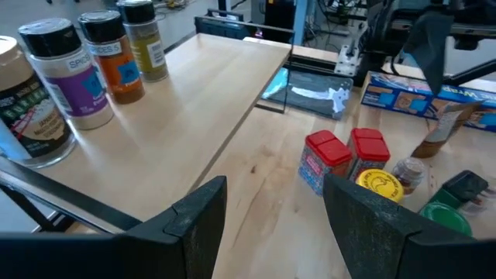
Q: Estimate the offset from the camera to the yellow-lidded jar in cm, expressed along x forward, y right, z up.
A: (29.1, 14.9, -4.6)
